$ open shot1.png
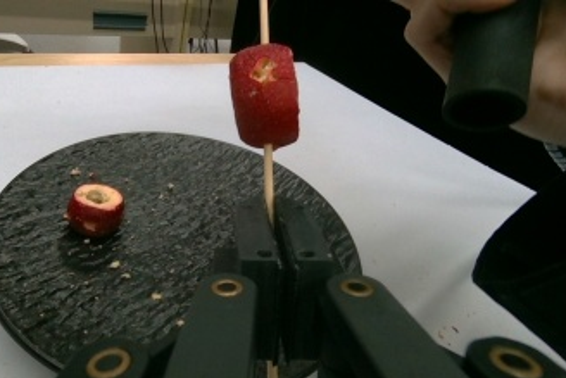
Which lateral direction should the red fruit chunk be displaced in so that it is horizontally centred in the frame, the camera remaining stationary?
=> right
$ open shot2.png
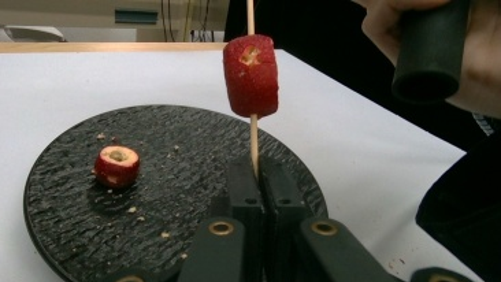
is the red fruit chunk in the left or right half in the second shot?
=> left
